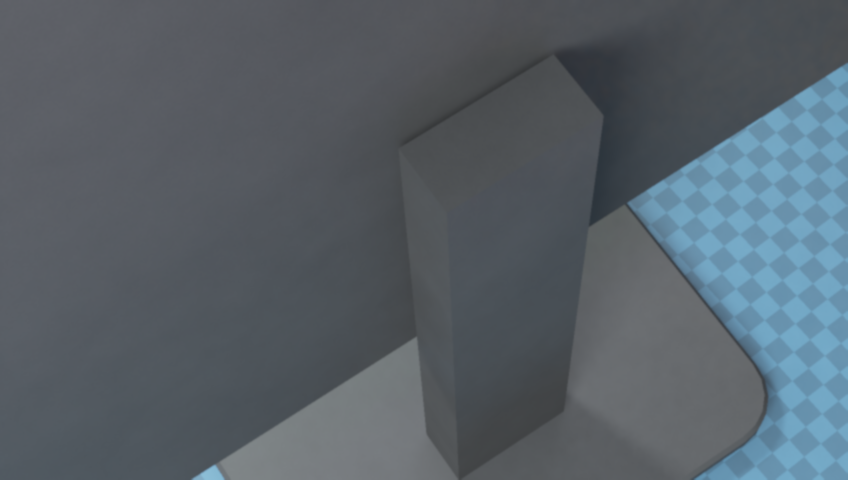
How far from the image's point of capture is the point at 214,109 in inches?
16.69

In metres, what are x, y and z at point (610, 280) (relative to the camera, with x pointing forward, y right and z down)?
(0.773, 0.083, 0.018)

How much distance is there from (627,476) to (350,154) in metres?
0.297

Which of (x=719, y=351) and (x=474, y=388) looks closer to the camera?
(x=474, y=388)

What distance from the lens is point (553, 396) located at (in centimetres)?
71.9

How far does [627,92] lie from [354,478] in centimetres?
24.4

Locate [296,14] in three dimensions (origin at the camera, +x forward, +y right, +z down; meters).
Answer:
(0.411, -0.030, -0.054)

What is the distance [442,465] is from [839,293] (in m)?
0.197

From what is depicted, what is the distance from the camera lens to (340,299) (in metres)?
0.570

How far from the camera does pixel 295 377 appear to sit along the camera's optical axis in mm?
603

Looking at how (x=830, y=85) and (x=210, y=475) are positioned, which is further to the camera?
(x=830, y=85)

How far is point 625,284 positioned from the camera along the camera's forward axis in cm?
77.2

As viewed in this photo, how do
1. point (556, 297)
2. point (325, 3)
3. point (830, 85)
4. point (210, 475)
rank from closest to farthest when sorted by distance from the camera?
point (325, 3), point (556, 297), point (210, 475), point (830, 85)

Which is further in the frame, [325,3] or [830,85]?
[830,85]

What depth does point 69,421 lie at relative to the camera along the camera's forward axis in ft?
1.709

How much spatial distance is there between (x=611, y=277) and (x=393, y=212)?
25.4cm

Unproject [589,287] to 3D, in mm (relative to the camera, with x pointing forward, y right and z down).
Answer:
(772, 74, 21)

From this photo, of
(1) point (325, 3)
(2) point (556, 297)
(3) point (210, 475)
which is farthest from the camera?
(3) point (210, 475)

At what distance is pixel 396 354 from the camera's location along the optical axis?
76.2 centimetres

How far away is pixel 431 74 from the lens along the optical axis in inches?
18.83

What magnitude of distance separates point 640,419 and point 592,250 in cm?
8.2

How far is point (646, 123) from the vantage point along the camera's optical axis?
0.607 metres

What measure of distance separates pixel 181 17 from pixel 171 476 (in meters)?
0.264
